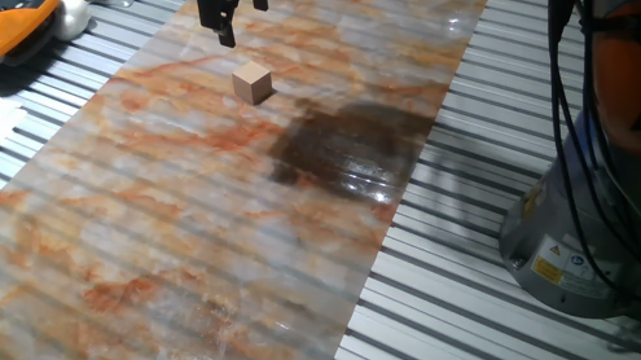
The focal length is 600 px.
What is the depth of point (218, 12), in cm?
73.8
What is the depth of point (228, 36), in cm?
78.8
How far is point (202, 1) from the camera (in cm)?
73.2
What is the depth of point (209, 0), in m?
0.725
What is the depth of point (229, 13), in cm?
76.4
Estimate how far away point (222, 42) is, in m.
0.792
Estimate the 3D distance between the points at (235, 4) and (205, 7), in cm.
4.2
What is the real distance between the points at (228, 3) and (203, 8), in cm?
3.6
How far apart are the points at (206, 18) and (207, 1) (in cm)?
2.6
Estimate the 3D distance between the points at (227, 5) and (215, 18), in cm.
3.1
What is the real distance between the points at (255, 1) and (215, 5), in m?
0.132
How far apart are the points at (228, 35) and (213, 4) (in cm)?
6.6
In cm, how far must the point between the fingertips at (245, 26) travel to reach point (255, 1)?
4.5
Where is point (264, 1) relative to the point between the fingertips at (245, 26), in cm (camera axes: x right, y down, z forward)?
2.6, -3.7, 1.1
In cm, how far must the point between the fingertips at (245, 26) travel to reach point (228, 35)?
5.3
